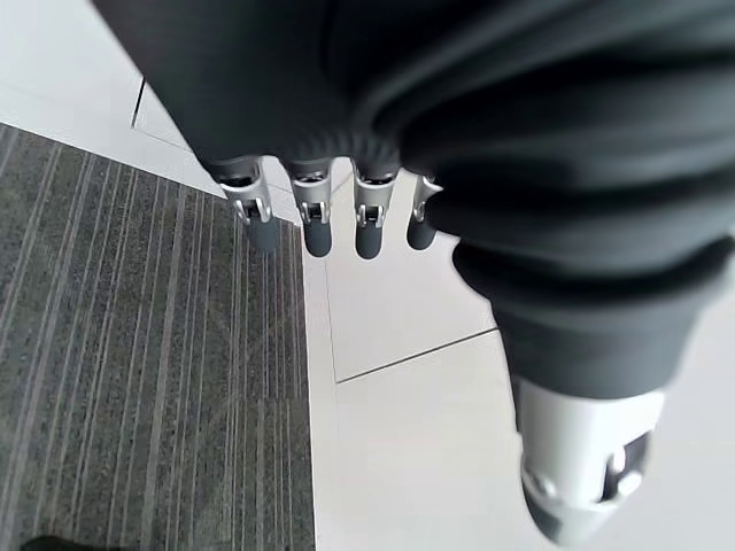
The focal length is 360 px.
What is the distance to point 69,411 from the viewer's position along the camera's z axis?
461 mm

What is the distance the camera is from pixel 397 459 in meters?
0.49

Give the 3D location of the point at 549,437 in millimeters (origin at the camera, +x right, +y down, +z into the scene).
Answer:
(30, 24, 60)

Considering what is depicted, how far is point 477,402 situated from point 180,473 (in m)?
0.43

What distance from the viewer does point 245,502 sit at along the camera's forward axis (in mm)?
548

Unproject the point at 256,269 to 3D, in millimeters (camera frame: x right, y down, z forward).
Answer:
(-236, -57, 723)

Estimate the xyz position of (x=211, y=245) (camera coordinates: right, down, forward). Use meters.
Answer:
(-0.308, -0.101, 0.682)

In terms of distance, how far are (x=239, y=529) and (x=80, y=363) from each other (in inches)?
13.00

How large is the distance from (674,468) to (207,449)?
1.865ft

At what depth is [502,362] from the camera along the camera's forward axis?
39.4 centimetres

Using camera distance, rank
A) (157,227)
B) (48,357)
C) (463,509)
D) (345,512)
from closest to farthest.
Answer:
(463,509) → (48,357) → (345,512) → (157,227)

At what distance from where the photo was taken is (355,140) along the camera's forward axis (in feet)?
0.24

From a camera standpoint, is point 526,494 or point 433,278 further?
point 433,278

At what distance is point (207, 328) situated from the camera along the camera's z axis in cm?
61.6

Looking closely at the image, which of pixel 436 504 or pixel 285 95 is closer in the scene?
pixel 285 95

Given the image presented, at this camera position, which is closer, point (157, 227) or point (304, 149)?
point (304, 149)

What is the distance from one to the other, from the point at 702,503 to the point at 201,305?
67.1 cm

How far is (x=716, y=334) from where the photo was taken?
26.3 centimetres

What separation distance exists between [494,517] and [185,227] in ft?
2.18

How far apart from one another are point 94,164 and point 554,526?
781 mm

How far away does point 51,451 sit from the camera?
435mm

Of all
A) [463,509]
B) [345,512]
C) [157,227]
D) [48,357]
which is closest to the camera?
[463,509]

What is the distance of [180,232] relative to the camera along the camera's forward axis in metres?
0.65
